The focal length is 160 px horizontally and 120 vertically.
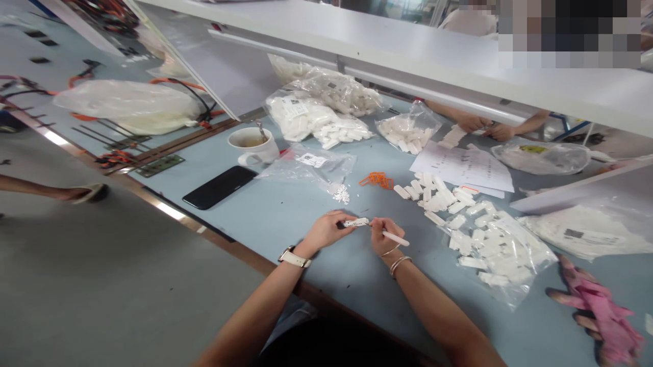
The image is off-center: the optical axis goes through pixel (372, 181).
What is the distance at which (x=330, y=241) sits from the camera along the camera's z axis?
33.1 centimetres

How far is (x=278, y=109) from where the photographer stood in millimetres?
501

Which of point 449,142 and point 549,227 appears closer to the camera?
point 549,227

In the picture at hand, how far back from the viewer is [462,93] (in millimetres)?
196

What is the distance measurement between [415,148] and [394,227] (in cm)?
37.9

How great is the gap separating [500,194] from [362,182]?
429 millimetres

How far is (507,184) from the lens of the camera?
0.487m

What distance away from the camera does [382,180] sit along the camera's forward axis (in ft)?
1.592

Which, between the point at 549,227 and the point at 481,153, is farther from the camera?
the point at 481,153

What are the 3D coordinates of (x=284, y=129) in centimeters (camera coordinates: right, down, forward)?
(-28.6, -22.4, 52.2)

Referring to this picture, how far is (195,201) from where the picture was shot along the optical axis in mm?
407

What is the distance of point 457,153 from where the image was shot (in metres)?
0.597

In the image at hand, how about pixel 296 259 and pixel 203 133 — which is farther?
pixel 203 133

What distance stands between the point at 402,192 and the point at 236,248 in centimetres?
42.6

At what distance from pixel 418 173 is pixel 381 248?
0.302 m

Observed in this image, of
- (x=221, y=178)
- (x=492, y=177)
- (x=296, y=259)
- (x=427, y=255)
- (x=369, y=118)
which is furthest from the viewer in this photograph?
(x=369, y=118)

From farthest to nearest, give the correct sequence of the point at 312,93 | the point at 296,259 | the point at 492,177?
the point at 312,93, the point at 492,177, the point at 296,259

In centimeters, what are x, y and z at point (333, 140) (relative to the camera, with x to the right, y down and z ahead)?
(-13.1, -18.0, 53.5)

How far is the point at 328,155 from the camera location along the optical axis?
492mm

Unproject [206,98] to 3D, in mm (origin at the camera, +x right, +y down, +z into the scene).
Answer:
(-631, -417, 611)

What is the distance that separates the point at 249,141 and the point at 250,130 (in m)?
0.040

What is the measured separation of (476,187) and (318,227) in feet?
1.531

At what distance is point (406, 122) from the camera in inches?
23.87
